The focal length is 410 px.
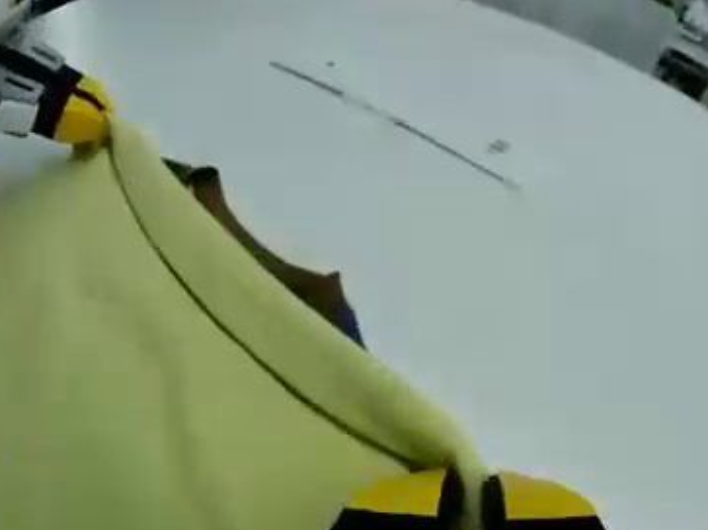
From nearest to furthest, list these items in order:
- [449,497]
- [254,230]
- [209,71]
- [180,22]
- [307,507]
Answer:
[449,497] < [307,507] < [254,230] < [209,71] < [180,22]

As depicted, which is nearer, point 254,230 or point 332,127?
point 254,230

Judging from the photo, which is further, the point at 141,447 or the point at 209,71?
the point at 209,71

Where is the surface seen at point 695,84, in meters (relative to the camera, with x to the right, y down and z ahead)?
(2.446, -1.443, 2.106)

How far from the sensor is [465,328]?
17.0 centimetres

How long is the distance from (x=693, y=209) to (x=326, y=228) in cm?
28.0

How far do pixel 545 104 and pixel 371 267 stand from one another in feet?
0.895

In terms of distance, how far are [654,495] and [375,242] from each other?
0.172 metres

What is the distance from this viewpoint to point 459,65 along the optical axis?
1.285ft

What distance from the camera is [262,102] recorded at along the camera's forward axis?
31.1 cm

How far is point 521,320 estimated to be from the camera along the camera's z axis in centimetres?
17.2

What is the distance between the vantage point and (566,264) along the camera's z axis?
0.197 metres

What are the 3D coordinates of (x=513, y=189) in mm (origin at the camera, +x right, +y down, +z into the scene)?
(97, -48, 240)

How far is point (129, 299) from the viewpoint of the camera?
161mm

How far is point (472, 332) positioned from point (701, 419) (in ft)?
0.390

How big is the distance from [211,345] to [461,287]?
0.112m

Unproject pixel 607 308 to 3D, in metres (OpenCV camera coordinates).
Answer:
(0.124, 0.022, 0.176)

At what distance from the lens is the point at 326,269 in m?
0.193

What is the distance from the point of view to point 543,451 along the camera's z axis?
0.131 metres

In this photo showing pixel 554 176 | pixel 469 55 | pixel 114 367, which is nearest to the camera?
pixel 114 367

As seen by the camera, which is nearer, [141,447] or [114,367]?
[141,447]

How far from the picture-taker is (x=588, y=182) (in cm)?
25.3

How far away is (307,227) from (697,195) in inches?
12.50
